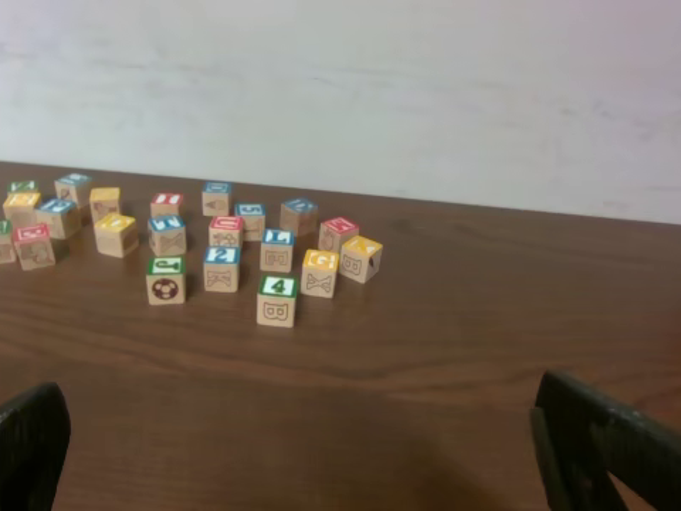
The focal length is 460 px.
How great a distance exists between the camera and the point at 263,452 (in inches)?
10.83

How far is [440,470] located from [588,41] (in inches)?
19.68

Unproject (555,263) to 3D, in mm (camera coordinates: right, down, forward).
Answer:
(233, 8, 529)

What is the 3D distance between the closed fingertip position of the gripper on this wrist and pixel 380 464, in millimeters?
210

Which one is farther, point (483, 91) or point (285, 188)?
point (285, 188)

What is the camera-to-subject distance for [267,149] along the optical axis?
0.597 metres

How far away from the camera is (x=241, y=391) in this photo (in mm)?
312

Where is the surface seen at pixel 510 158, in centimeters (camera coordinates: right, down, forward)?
(21.4, -12.4, 61.2)

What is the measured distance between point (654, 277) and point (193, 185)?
54.9 cm

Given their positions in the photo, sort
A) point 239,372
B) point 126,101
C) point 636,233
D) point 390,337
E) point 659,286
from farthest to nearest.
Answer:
point 636,233, point 126,101, point 659,286, point 390,337, point 239,372

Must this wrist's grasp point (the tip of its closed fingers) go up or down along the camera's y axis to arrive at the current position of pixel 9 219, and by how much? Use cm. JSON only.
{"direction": "up", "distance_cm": 7.1}

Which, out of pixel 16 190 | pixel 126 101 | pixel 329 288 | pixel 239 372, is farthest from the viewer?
pixel 126 101

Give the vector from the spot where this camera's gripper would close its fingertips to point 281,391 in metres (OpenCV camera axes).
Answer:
(-0.031, 0.060, 0.223)

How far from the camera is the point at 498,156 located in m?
0.611

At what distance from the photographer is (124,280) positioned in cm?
39.9

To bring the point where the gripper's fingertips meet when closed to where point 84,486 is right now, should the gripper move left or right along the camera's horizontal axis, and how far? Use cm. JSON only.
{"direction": "left", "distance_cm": 13.0}

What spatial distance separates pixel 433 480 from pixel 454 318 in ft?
0.546

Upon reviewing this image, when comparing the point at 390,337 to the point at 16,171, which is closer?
the point at 390,337

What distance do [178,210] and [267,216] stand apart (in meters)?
0.109

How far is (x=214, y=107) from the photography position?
1.860ft

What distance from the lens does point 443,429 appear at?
310 millimetres

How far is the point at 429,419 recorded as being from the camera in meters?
0.315

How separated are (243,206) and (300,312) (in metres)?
0.154

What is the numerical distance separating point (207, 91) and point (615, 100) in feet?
1.604

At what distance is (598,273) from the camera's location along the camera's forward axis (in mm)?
522

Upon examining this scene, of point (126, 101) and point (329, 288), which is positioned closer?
point (329, 288)

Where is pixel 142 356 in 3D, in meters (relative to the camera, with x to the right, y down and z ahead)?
(-0.146, 0.075, 0.325)
